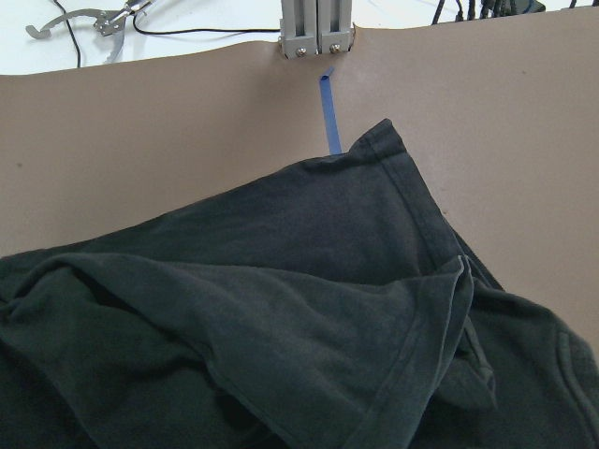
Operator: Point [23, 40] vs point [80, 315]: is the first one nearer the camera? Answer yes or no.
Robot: no
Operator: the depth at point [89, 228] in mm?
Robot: 346mm
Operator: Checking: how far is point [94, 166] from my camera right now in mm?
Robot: 376mm
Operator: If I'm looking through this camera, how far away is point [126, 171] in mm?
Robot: 371mm
